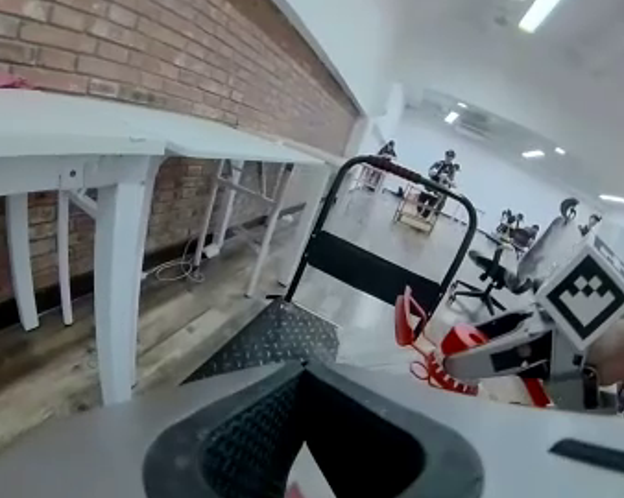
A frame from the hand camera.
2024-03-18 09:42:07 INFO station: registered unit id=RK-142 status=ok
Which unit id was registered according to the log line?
The registered unit id is RK-142.
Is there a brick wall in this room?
Yes, on the left
So how far away from us is the surface at <383, 255> in this picture, in centimeters? Round it. Leave out the unit.
275
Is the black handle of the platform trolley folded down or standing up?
Standing up
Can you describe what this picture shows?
A tilted view of a bright indoor workspace with a brick wall, white tables, a trolley with a black handle, some red items, and people in the background.
In the actual world, the cart at <276, 340> is how far from the surface at <148, 275>, in centimeters? Round it. Leave out the unit.
73
